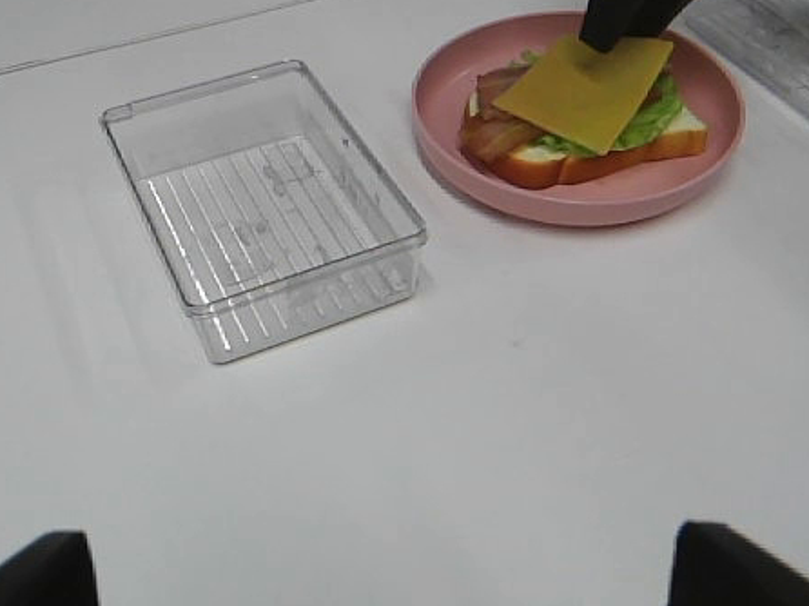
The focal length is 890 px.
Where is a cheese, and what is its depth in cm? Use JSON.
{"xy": [577, 93], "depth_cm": 55.7}
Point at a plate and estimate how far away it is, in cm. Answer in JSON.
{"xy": [650, 189], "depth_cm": 54.9}
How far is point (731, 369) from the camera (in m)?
0.464
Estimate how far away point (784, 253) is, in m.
0.520
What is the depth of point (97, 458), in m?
0.438
